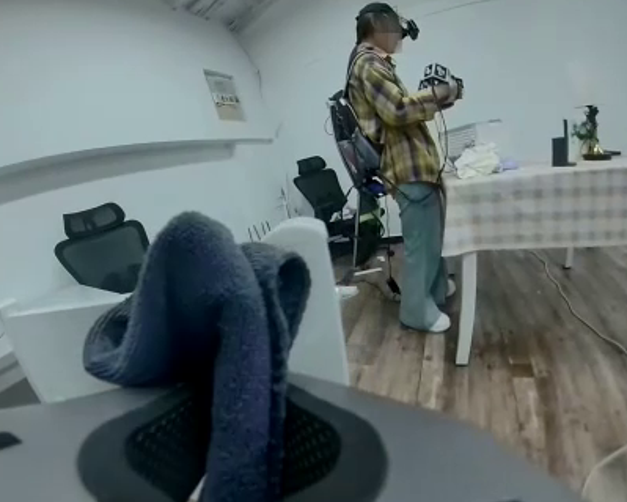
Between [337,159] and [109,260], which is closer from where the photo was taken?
[109,260]

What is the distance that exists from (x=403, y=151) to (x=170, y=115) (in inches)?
63.09

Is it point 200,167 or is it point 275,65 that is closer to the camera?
point 200,167

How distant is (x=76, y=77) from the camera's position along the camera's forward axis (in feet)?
2.62

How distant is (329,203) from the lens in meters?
2.30

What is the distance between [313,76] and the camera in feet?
7.34

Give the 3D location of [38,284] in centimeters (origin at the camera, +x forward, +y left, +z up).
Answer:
(71.8, 141.5, -17.4)

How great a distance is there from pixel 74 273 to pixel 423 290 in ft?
5.50

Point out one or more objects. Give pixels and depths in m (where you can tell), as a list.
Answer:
- person (396, 167): 1.008 m
- cloth (209, 312)

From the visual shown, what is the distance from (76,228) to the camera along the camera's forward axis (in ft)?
2.66

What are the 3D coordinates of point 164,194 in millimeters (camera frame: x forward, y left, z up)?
(1493, 1069, 432)

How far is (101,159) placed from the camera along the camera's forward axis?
1081mm

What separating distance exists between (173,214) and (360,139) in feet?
4.49

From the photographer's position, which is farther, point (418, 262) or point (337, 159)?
point (337, 159)

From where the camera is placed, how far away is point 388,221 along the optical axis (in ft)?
8.45

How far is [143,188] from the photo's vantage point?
1.35 m

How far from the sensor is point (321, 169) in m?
2.50

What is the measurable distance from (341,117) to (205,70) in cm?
172.0
